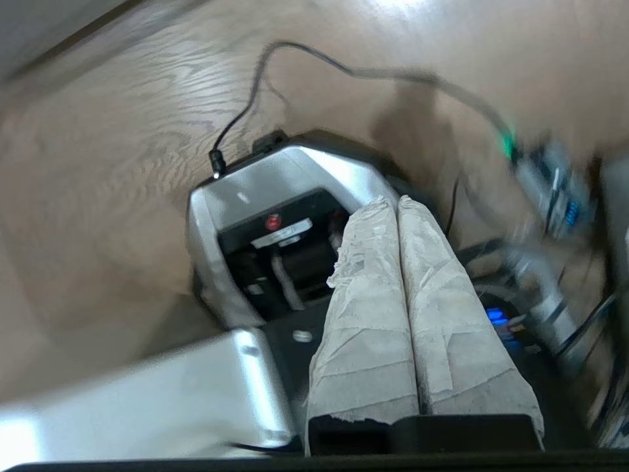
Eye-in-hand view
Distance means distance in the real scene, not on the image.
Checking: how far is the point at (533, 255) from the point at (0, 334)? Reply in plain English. ~174.0 cm
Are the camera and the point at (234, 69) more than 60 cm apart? Yes.
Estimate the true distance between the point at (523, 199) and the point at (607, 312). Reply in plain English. Around 42.5 cm, point to point.
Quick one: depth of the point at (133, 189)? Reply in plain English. It's roughly 116.2 cm from the lens.
